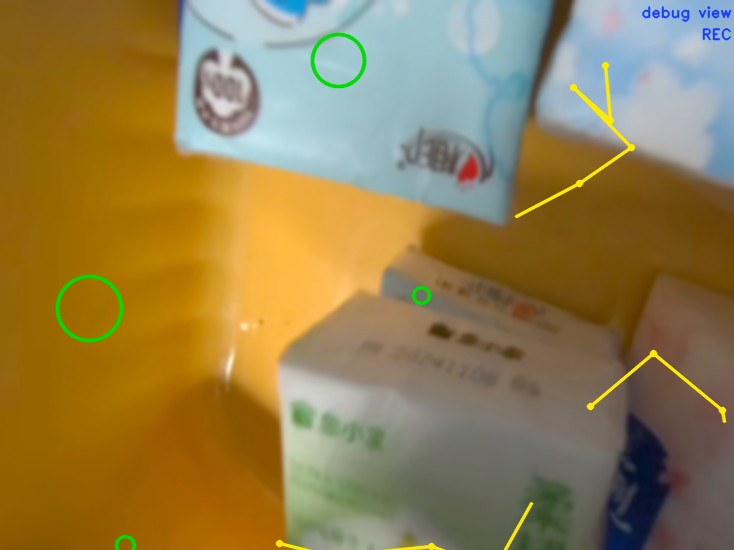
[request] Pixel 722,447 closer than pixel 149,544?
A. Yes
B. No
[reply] A
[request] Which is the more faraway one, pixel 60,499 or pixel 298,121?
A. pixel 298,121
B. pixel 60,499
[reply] B
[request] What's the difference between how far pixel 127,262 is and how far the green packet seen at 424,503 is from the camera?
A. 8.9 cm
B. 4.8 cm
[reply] B
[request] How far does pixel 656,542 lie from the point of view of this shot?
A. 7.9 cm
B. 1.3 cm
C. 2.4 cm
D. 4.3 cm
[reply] A
